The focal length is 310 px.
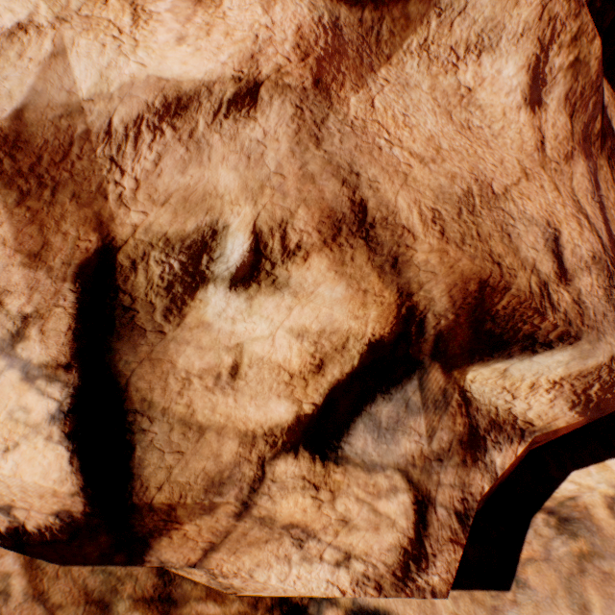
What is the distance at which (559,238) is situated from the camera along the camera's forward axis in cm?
259

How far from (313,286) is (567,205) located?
101 inches

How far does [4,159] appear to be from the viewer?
6.07 ft

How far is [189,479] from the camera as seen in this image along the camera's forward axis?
6.83ft

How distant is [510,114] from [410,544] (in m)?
3.83

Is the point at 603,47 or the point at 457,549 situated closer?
the point at 457,549

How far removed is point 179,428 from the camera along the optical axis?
6.98 feet

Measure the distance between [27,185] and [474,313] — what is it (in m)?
3.17

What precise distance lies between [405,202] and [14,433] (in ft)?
9.45

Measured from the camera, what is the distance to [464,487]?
2641 millimetres

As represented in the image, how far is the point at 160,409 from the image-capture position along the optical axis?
211cm

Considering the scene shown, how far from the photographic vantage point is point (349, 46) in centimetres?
242

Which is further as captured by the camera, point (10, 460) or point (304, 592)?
point (304, 592)

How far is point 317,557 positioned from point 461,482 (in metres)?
1.35

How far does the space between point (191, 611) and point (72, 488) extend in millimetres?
1560

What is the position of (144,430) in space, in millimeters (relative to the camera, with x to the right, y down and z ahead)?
(-1086, 824, 2051)

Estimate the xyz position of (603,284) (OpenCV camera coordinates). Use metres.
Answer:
(2.54, -0.19, 2.64)

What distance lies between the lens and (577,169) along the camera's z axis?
312 centimetres

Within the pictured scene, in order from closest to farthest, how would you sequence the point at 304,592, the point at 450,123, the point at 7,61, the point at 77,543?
1. the point at 7,61
2. the point at 77,543
3. the point at 304,592
4. the point at 450,123

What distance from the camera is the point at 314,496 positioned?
2217mm

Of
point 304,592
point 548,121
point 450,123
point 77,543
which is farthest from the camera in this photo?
point 548,121

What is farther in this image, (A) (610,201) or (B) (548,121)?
(A) (610,201)

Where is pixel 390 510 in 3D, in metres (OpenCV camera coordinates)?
(0.62, 1.52, 2.30)
